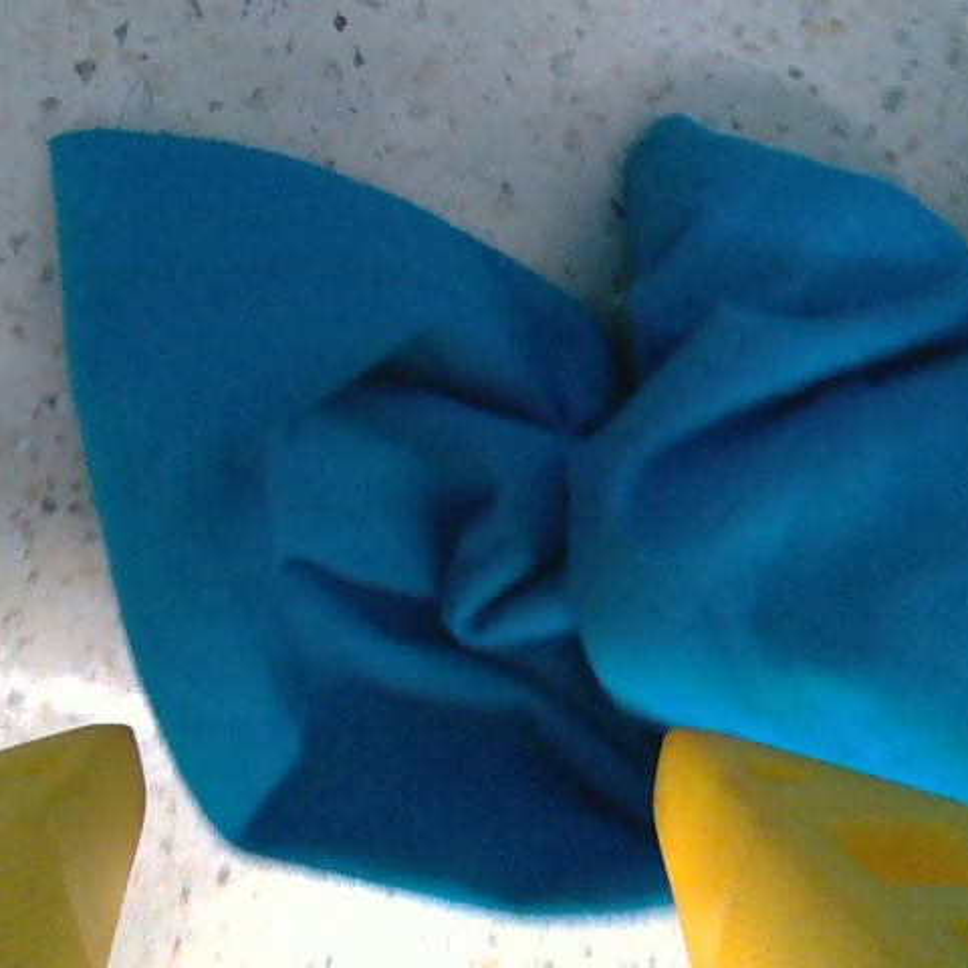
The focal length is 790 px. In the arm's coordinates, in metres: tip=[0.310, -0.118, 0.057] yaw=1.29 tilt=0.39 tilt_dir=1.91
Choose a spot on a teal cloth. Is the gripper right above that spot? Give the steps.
Teal cloth: pixel (432, 565)
Spot straight below the gripper: (339, 666)
Gap right in the picture ≈ 0.015 m
Gap up in the picture ≈ 0.014 m
Picture right, in the arm's axes = (cos(yaw), sin(yaw)) = (cos(1.29), sin(1.29)) = (0.277, 0.961)
Picture up, in the arm's axes = (-sin(yaw), cos(yaw)) = (-0.961, 0.277)
Move = gap right · picture right + gap up · picture up = 0.015 · (0.277, 0.961) + 0.014 · (-0.961, 0.277) = (-0.009, 0.018) m
Goal = tip + move = (0.310, -0.118) + (-0.009, 0.018) = (0.301, -0.100) m
Distance to move = √((-0.009)² + 0.018²) = 0.02012 m
Lined up (within 0.02 m)? 0.02012 ≥ 0.02, so no
